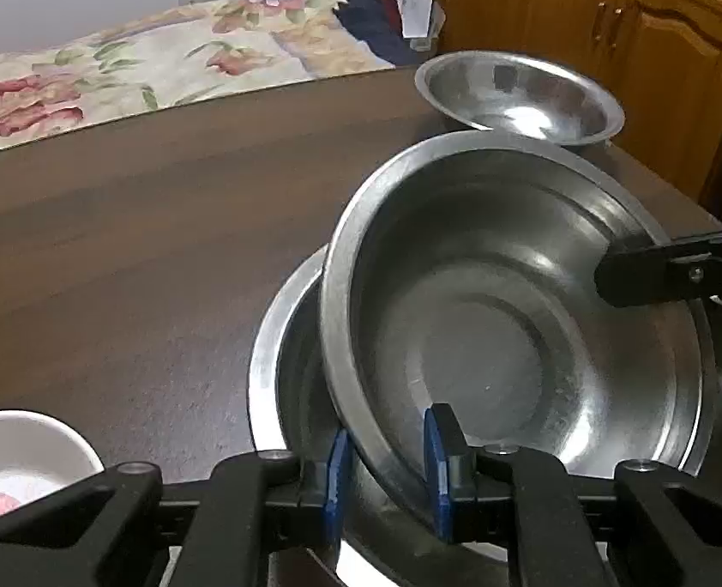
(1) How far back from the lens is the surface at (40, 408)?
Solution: 0.225 metres
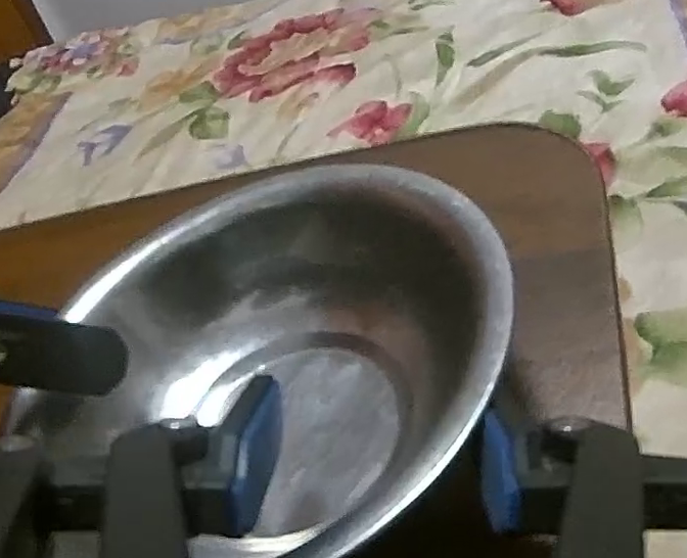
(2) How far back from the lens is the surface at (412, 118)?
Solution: 0.842 metres
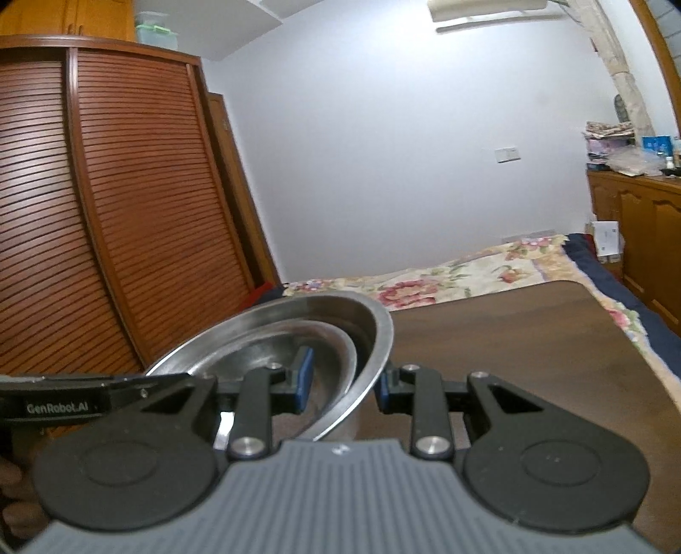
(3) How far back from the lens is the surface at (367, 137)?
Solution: 2.066 metres
